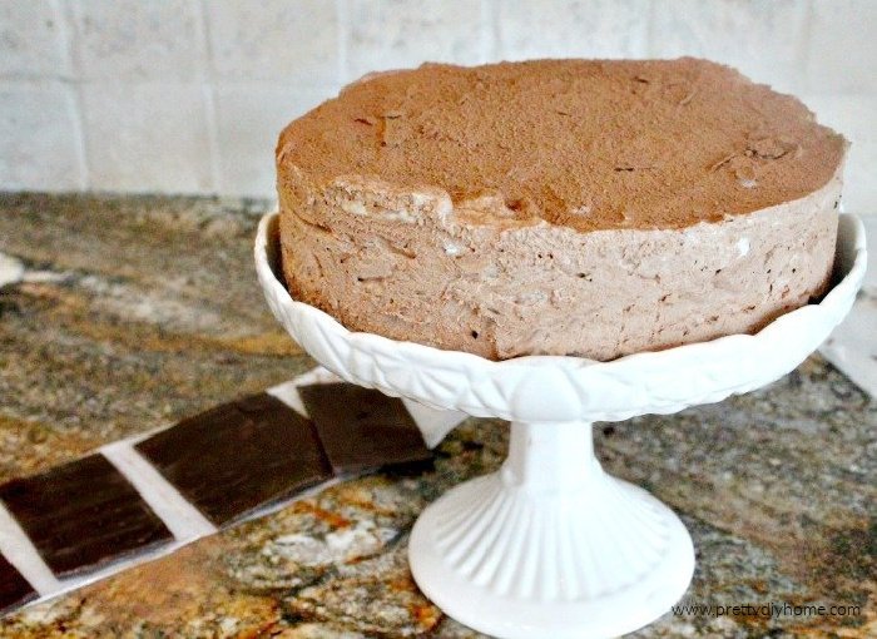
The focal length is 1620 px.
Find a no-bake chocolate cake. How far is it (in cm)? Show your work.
Pixel: (558, 204)
Edges: (282, 209), (838, 199)
Size in pixels = sqrt((838 - 282)^2 + (209 - 199)^2) = 556 px
Real size ≈ 20.8 cm
Distance = focal length * real size / size in pixels = 1620 * 20.8 / 556 = 60.6 cm
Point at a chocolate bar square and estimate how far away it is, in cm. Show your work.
Pixel: (238, 456)
Edges: (150, 461), (321, 451)
Size in pixels = sqrt((321 - 150)^2 + (461 - 451)^2) = 171 px
Real size ≈ 8.2 cm
Distance = focal length * real size / size in pixels = 1620 * 8.2 / 171 = 77.7 cm
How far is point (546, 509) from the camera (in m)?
0.700
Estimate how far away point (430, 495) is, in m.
0.755
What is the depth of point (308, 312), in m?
0.617
